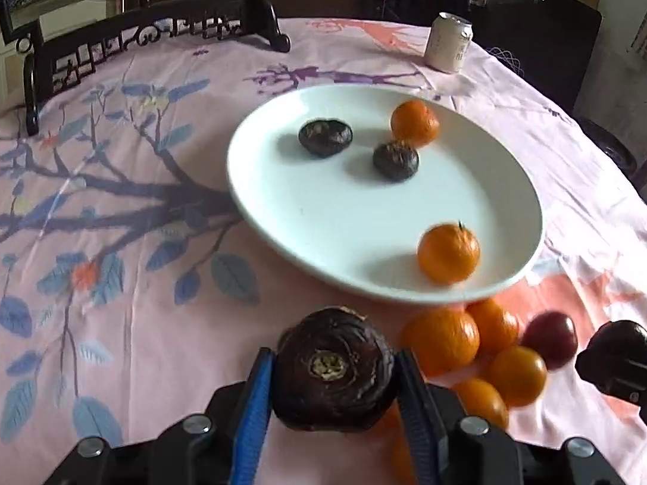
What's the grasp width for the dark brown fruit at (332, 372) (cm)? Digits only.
3.6
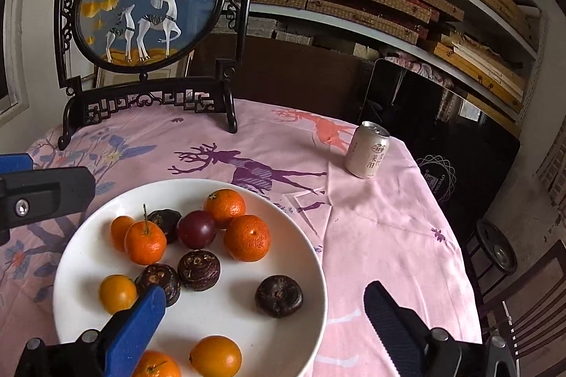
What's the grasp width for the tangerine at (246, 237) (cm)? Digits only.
4.4
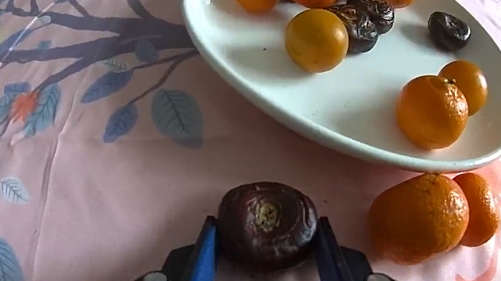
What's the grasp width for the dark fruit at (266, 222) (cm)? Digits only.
3.8
